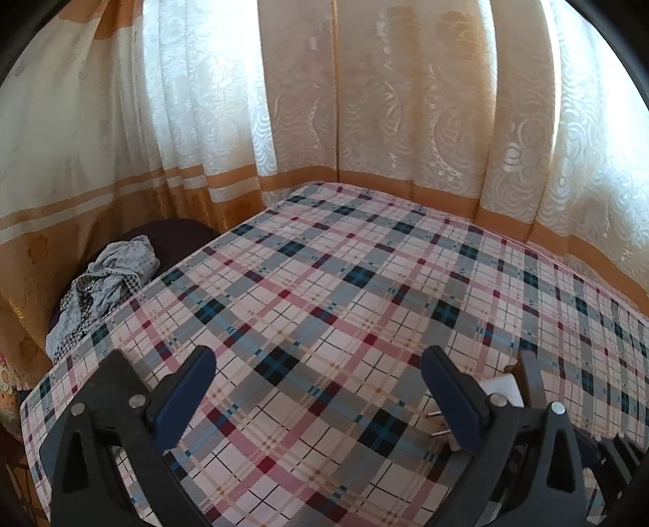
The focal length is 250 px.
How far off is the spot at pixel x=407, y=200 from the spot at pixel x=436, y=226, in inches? about 2.9 inches
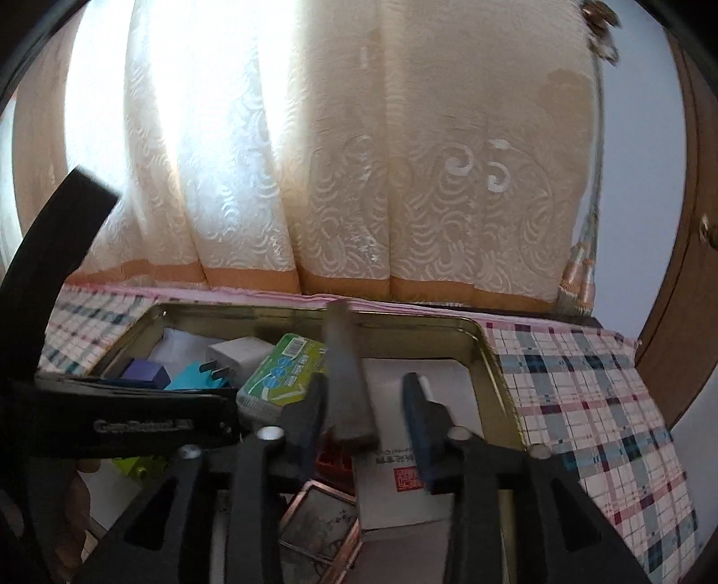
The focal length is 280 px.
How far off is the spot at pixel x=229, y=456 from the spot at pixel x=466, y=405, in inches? about 6.3 inches
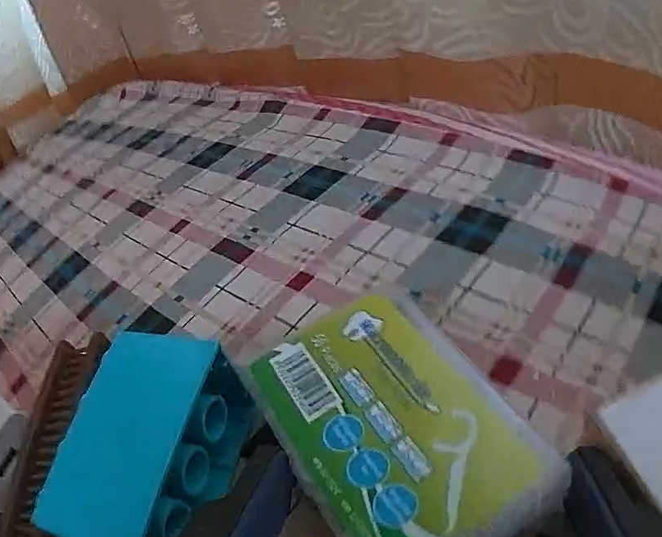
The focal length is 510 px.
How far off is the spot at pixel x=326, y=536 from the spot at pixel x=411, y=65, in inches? about 9.1 inches
